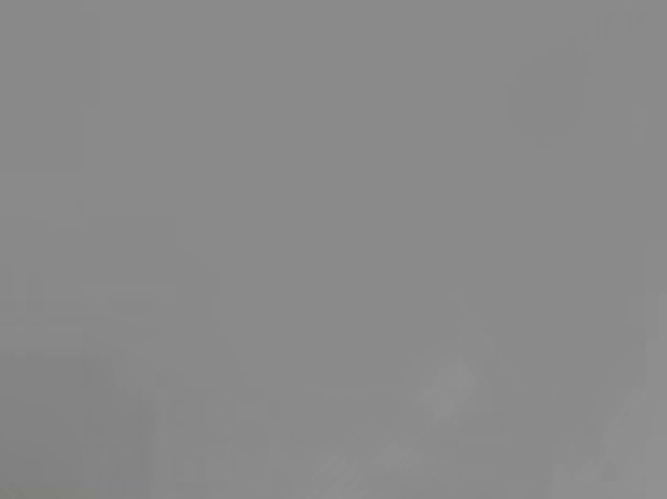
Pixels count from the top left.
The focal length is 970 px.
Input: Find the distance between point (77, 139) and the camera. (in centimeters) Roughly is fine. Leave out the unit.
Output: 69
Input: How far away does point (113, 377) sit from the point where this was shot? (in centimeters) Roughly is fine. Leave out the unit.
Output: 70
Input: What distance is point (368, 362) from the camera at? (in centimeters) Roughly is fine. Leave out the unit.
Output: 66
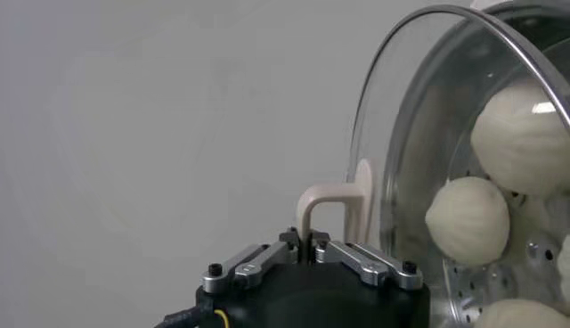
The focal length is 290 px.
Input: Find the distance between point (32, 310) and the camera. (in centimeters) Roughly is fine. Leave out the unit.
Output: 57
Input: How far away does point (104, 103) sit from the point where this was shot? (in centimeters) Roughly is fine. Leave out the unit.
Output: 53
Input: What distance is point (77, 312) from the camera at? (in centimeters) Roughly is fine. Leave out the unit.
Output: 57
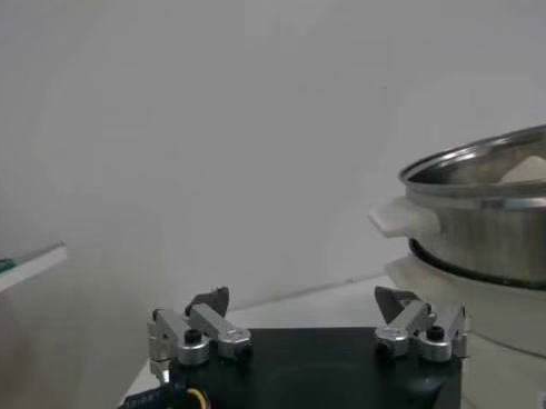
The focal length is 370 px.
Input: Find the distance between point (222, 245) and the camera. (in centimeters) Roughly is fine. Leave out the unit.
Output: 68
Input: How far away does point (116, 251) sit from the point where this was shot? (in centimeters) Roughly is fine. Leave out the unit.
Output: 70
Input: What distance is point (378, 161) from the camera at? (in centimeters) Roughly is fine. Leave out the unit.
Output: 63
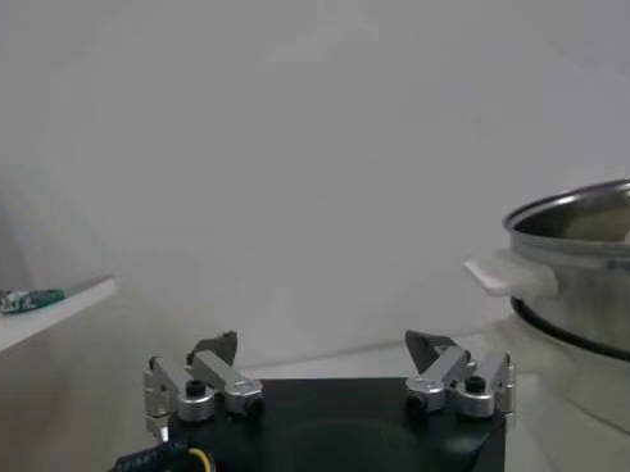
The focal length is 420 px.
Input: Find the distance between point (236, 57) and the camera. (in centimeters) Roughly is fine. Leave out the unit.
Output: 65
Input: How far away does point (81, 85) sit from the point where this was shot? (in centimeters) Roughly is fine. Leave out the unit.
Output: 68
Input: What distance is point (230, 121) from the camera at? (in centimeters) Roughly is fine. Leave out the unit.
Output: 66
